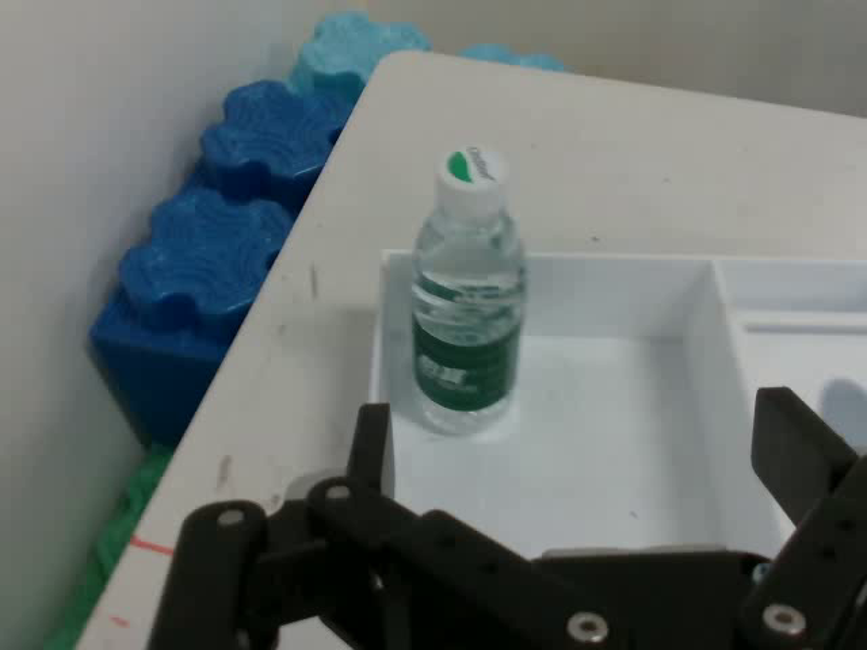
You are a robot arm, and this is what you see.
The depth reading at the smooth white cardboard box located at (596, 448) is 48 cm.
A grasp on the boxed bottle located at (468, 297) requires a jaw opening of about 6 cm.
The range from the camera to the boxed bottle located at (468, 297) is 40 cm.
